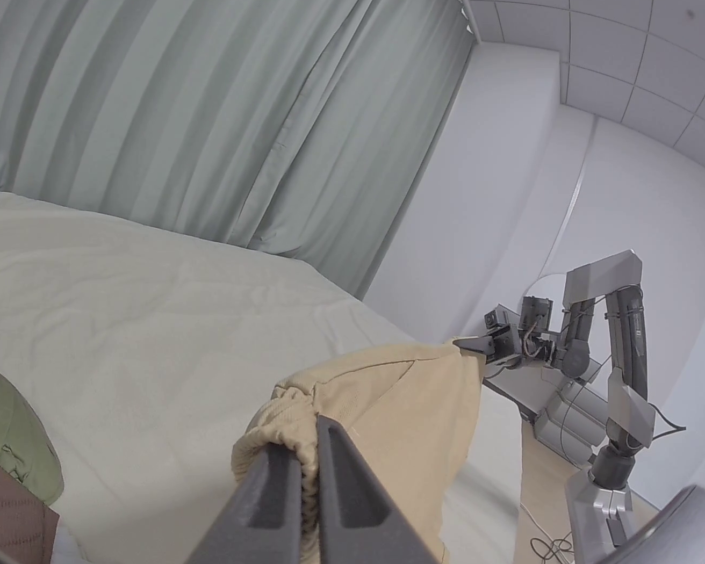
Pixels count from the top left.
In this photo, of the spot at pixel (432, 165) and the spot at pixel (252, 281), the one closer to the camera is the spot at pixel (252, 281).
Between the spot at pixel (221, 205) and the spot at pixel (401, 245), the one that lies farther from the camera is the spot at pixel (401, 245).
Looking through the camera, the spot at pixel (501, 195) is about 2.08 metres away.
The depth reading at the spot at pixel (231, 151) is 1.10 metres.
